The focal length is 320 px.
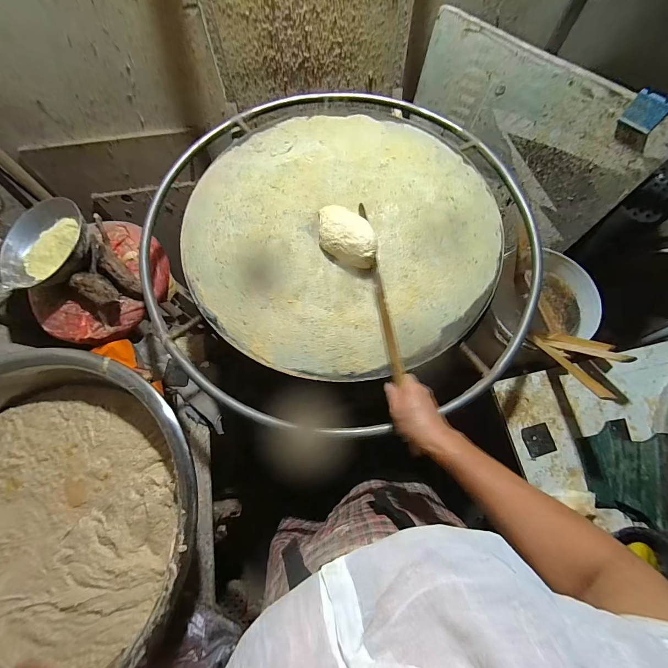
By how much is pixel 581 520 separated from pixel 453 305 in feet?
1.178

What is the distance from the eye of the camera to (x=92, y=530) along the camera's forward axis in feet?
1.923

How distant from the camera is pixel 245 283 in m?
0.607

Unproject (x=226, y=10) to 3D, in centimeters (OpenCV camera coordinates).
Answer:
(-24.2, -73.0, 71.8)

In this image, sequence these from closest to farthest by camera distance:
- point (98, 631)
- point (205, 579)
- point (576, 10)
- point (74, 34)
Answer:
1. point (98, 631)
2. point (205, 579)
3. point (74, 34)
4. point (576, 10)

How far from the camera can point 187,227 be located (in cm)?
65.5

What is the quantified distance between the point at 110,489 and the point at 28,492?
0.151m

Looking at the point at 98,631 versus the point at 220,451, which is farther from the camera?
the point at 220,451

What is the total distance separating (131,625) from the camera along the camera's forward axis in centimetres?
53.5

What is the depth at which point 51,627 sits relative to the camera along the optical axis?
0.539 m

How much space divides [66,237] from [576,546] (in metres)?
1.067

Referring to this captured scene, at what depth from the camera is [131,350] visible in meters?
0.758

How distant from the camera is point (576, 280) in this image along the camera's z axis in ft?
2.696

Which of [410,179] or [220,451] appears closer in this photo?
[410,179]

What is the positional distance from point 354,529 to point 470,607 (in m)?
0.258

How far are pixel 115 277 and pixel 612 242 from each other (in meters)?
1.282

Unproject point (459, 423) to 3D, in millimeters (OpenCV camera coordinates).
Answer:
(306, 220, 777)

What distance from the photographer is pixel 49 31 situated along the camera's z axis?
0.700m

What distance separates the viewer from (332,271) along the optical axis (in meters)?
0.609

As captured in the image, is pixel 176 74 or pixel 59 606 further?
pixel 176 74

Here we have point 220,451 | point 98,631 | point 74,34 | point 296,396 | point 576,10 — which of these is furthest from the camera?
point 296,396

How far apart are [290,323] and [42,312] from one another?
633 millimetres

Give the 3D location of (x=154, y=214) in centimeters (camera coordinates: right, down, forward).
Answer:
(-39.8, -26.5, 70.6)
